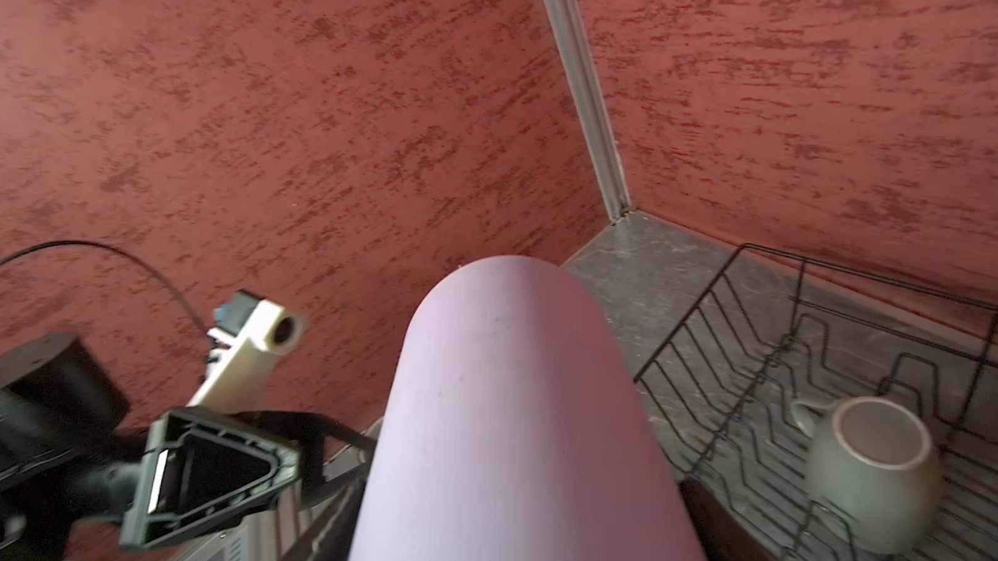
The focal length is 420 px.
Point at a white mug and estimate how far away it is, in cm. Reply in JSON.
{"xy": [872, 475], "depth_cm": 28.7}
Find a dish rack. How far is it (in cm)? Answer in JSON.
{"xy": [772, 340], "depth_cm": 51.7}
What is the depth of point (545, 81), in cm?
69.9
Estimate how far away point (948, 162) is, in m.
0.375
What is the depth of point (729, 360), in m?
0.521
